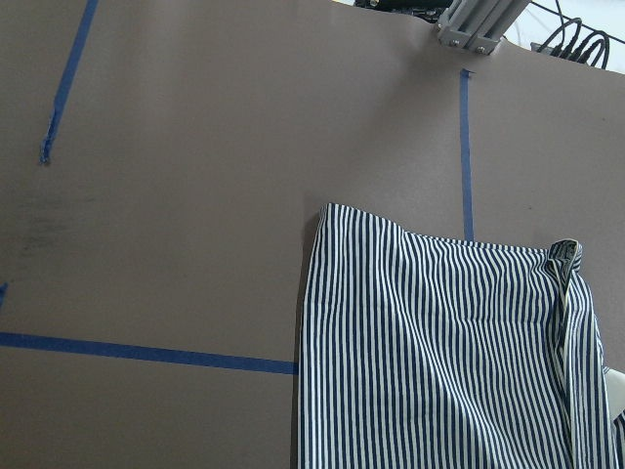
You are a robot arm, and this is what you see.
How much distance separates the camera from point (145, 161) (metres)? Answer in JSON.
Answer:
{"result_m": 0.407}
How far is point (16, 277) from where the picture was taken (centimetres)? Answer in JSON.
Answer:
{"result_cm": 35.4}
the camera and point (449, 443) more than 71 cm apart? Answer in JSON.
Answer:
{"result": false}
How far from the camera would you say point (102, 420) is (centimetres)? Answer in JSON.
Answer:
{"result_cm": 33.5}
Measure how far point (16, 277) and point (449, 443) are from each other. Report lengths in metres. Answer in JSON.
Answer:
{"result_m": 0.373}
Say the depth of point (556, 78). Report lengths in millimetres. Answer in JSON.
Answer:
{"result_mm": 552}
